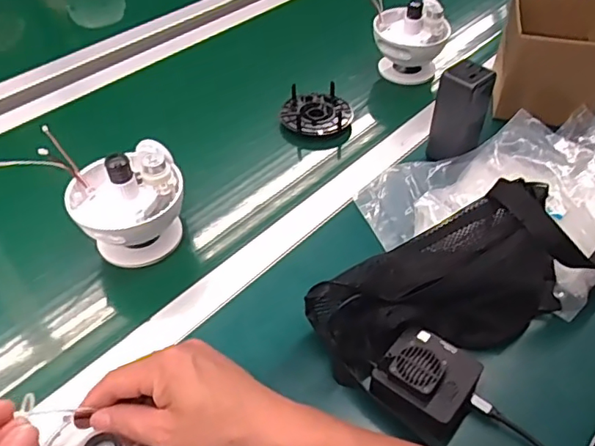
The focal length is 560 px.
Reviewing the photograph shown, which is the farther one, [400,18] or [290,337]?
[400,18]

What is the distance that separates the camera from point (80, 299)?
2.081 feet

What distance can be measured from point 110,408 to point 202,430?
2.90 inches

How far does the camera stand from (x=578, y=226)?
0.592m

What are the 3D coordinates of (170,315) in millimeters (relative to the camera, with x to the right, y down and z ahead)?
(-130, 95, 578)

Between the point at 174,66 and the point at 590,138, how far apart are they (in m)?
0.635

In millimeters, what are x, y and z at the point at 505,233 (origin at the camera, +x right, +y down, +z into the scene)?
(195, 10, 516)

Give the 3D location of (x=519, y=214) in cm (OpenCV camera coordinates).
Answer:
(20.8, -0.8, 51.3)

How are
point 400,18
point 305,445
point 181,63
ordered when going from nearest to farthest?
point 305,445 → point 400,18 → point 181,63

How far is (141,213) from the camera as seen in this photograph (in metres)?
0.573

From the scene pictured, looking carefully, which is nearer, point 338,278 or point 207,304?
point 338,278

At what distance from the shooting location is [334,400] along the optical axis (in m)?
0.509

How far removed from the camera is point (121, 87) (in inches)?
35.52

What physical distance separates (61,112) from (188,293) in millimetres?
432

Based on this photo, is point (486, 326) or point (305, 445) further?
point (486, 326)

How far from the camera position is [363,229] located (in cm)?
63.4

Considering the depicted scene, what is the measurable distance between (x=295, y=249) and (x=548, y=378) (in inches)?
11.38

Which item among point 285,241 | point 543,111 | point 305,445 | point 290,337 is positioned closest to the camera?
point 305,445

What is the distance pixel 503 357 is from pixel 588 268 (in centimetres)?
12.5

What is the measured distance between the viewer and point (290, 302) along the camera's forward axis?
0.581 meters

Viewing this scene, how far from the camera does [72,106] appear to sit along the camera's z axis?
87.0cm

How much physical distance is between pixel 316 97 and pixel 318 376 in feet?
1.383

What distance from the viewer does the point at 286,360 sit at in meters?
0.536
